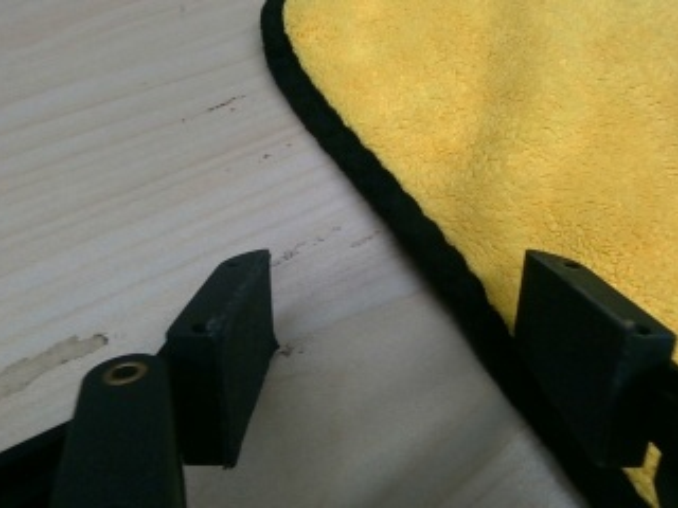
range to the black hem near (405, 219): 12 cm.
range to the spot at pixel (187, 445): 7 cm.
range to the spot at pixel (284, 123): 14 cm.
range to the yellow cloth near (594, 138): 14 cm.
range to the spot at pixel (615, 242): 12 cm.
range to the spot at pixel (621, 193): 13 cm.
